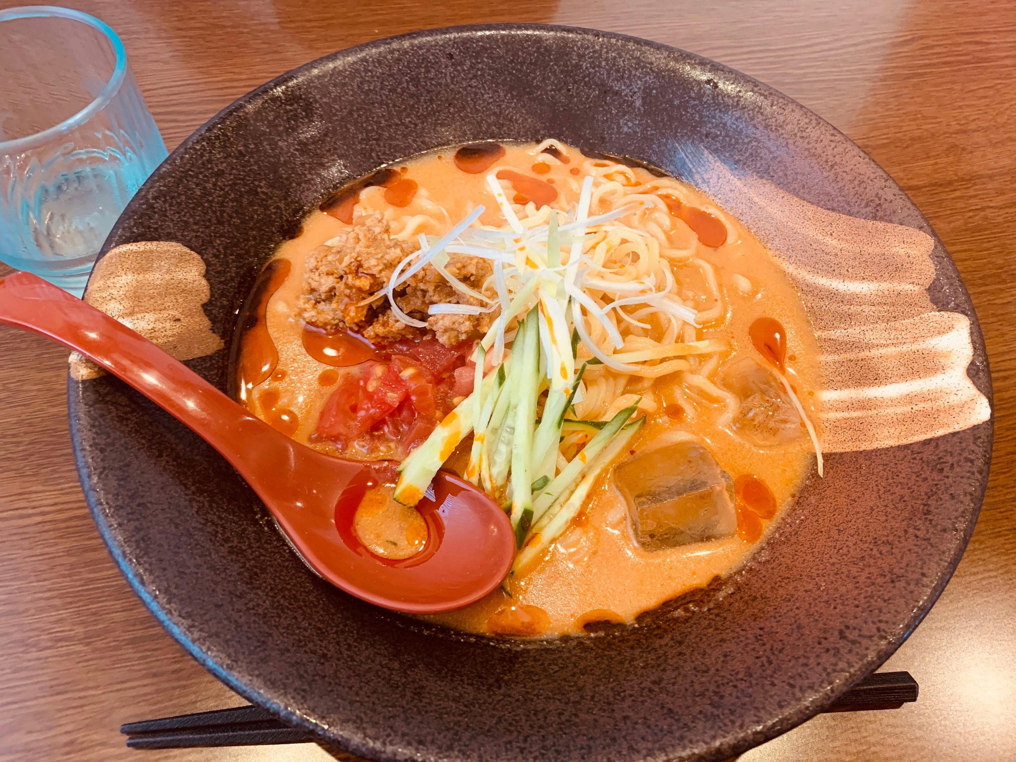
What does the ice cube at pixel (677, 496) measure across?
3.4 cm

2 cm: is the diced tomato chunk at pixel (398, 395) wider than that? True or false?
True

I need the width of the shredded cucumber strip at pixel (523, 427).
0.5 cm

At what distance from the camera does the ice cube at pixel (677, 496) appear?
22.3 cm

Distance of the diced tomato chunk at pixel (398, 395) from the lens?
24.0 cm

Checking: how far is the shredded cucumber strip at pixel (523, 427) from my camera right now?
22.7 cm

